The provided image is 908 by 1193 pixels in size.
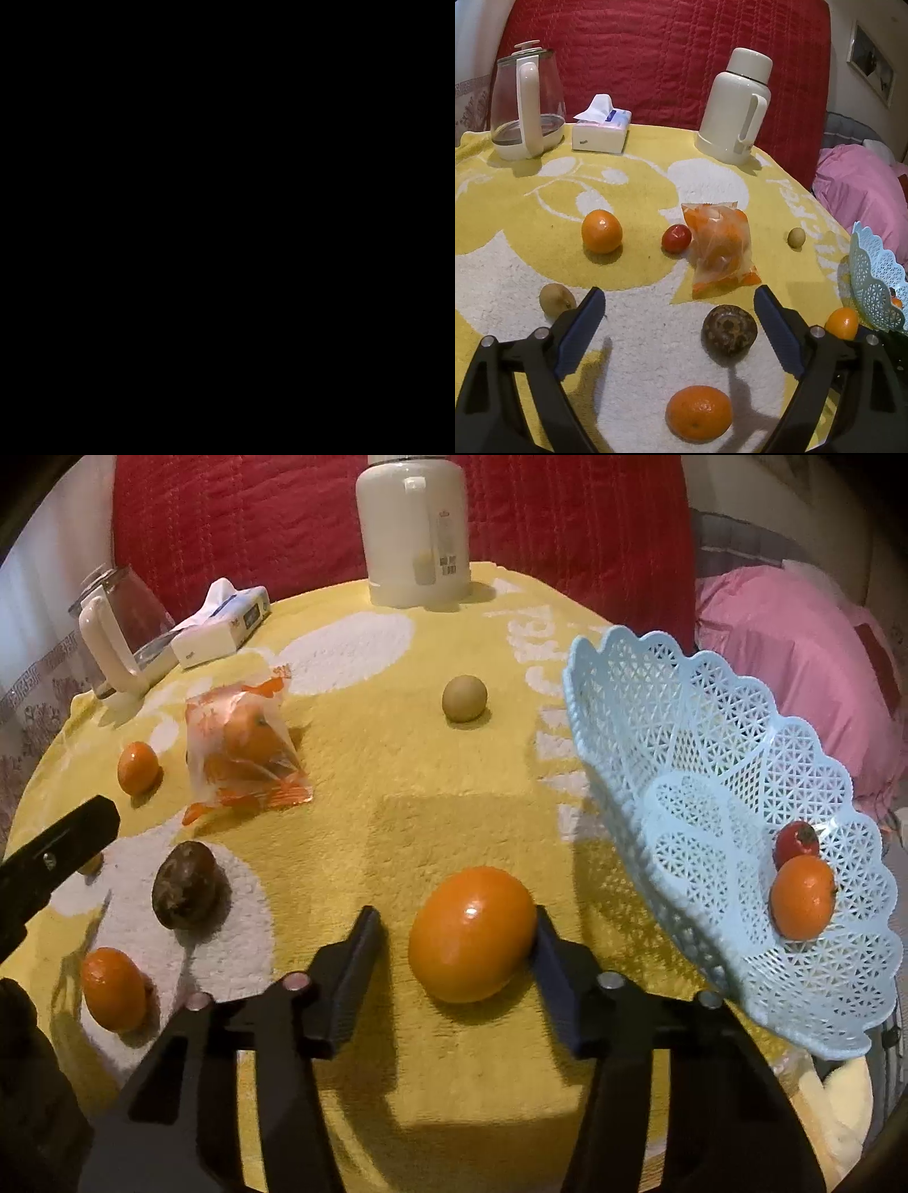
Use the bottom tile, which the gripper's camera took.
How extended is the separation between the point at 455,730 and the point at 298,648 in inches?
8.14

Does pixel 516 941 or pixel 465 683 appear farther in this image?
pixel 465 683

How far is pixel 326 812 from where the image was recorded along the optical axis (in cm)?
16.2

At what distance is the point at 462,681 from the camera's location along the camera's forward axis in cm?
18.5

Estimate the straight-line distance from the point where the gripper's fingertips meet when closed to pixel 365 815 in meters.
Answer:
0.066

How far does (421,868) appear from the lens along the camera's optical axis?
0.141 meters

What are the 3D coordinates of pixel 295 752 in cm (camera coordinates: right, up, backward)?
(-9.2, 4.5, -19.1)

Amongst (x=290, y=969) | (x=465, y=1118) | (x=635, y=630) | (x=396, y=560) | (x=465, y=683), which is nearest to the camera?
(x=465, y=1118)

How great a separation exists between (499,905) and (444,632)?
10.19 inches

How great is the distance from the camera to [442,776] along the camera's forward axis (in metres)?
0.171

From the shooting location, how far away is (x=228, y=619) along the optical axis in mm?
281

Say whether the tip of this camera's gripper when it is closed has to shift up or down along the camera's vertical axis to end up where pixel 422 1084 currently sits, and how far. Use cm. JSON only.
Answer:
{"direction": "down", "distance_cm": 4.7}

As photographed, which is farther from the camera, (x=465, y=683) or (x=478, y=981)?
(x=465, y=683)

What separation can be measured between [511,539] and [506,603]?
1.915 ft

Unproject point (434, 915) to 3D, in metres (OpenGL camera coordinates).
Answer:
(-0.005, -0.026, -0.100)

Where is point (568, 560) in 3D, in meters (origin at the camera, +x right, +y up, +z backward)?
(0.309, 0.697, -0.674)

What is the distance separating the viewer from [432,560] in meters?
0.287

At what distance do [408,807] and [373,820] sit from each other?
0.68 inches

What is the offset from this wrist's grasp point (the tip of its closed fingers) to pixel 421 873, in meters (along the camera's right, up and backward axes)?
(-0.013, 0.018, -0.011)

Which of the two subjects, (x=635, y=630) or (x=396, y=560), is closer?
(x=396, y=560)

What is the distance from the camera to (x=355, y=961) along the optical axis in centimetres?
9.0

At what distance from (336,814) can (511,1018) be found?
0.385 feet

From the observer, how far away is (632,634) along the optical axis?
0.140 m

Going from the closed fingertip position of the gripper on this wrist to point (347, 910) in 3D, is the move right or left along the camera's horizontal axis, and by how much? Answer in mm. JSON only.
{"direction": "left", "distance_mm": 42}

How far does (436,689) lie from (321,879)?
144 millimetres

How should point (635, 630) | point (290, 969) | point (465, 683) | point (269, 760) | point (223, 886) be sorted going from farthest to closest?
point (635, 630) > point (465, 683) > point (269, 760) > point (223, 886) > point (290, 969)

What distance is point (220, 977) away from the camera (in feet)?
0.369
